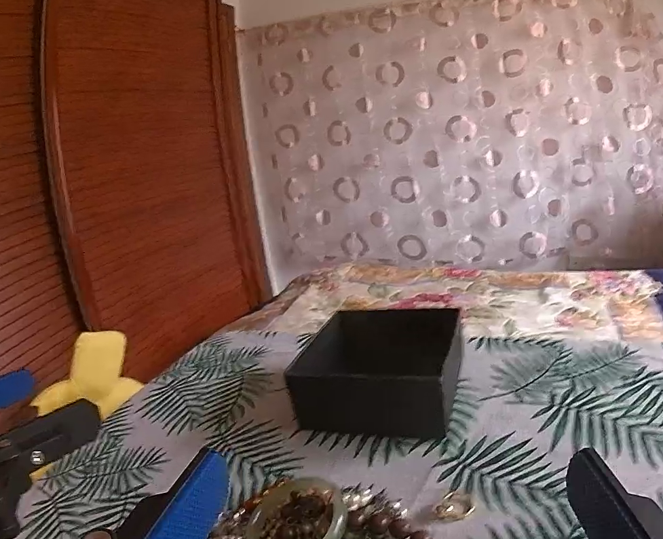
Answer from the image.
Operator: How far away does pixel x=573, y=202 sit from the point where this was shot? Answer in a sentence.
Robot: I'd say 6.1 ft.
Operator: How far away does pixel x=491, y=242 sit from the point where this was shot? Answer in a sentence.
Robot: I'd say 6.9 ft.
Operator: How far away does pixel x=632, y=422 sit from the point where this was shot? Answer in a sentence.
Robot: I'd say 0.8 ft.
Operator: How far away does pixel x=406, y=17 sit from the point where this was shot? Answer in a sentence.
Robot: I'd say 6.3 ft.
Operator: How far away does pixel x=333, y=347 sit from the point where this was shot? Answer in a sentence.
Robot: I'd say 1.3 ft.
